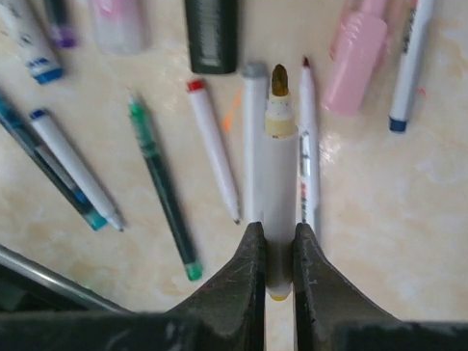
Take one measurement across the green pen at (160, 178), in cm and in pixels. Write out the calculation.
True size ≈ 12.1 cm
Edge pixels: (131, 94), (196, 280)
Size in the image = sqrt((196 - 131)^2 + (280 - 94)^2) = 197 px
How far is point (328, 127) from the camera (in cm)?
22.6
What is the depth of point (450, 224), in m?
0.242
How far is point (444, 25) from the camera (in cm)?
20.0
